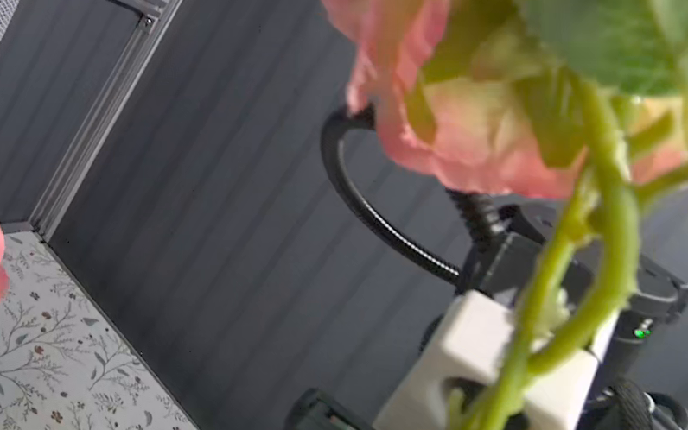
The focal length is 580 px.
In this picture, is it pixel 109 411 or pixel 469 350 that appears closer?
pixel 469 350

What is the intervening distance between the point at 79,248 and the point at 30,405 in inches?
14.96

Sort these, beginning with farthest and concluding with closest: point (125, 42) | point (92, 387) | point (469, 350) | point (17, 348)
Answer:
point (125, 42)
point (92, 387)
point (17, 348)
point (469, 350)

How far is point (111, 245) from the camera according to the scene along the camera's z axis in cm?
100.1

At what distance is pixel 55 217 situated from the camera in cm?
102.0

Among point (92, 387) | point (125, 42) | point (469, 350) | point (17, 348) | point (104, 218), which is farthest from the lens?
point (104, 218)

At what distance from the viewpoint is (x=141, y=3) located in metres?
0.86

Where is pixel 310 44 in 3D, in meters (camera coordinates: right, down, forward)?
(-0.053, -0.242, 0.882)

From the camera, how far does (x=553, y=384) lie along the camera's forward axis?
157 millimetres

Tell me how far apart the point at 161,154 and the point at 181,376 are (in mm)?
352

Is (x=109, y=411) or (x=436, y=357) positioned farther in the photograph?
(x=109, y=411)

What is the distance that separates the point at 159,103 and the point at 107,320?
358 mm

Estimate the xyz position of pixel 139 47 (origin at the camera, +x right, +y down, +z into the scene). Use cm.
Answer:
(-35.1, -27.0, 93.9)

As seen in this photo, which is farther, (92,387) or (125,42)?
(125,42)

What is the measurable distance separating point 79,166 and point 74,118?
0.10 m

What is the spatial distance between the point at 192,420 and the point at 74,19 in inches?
25.08

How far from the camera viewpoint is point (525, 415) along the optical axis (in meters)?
0.16

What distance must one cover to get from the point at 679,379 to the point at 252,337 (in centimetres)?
52.1

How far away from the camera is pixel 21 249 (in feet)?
2.95

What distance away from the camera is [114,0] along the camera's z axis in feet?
2.76

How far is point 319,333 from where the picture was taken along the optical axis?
2.976 feet

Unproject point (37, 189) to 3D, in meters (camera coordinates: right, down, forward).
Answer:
(-0.561, -0.038, 0.975)

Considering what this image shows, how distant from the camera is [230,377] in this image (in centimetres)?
94.8
